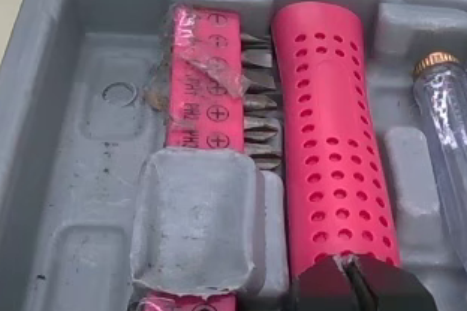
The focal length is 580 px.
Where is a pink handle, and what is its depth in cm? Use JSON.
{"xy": [331, 151], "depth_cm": 11.7}
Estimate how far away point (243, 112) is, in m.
0.12
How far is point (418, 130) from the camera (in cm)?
13.3
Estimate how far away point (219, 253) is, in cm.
10.3
